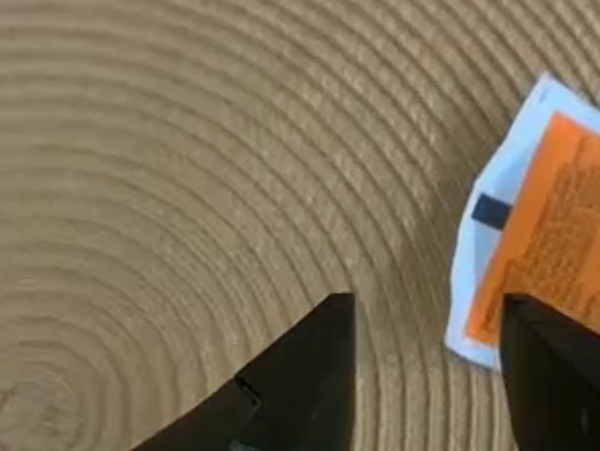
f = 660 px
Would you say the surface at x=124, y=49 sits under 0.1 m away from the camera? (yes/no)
no

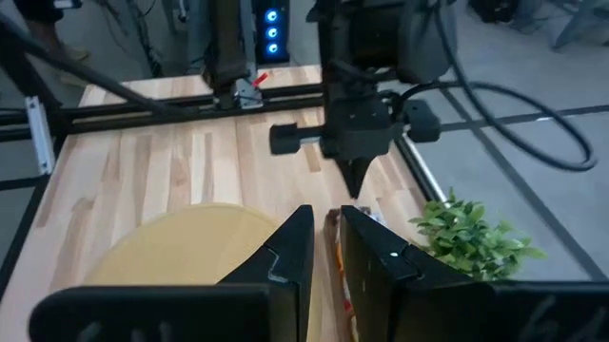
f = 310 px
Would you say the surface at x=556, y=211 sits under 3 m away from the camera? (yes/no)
yes

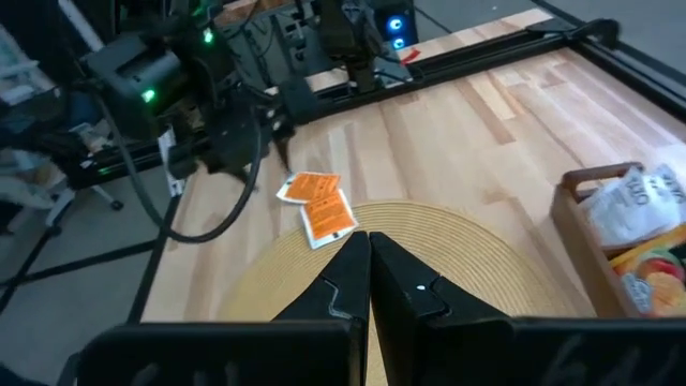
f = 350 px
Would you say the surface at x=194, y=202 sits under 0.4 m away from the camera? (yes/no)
no

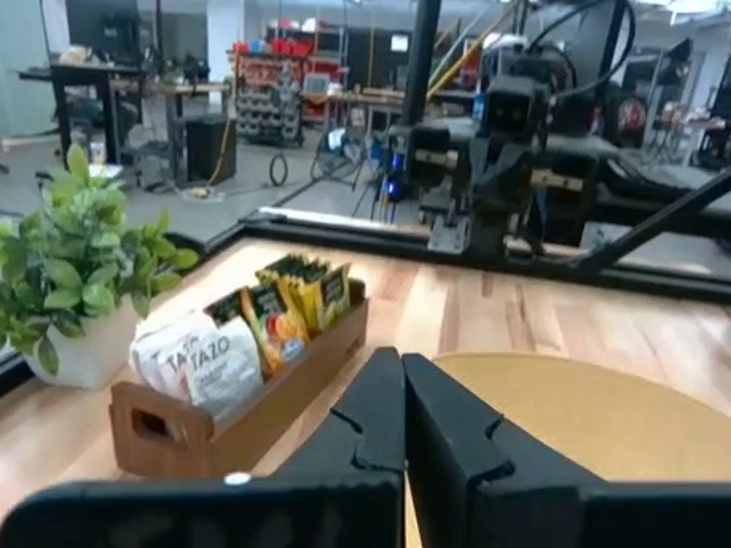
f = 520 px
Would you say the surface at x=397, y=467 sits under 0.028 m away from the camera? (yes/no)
no

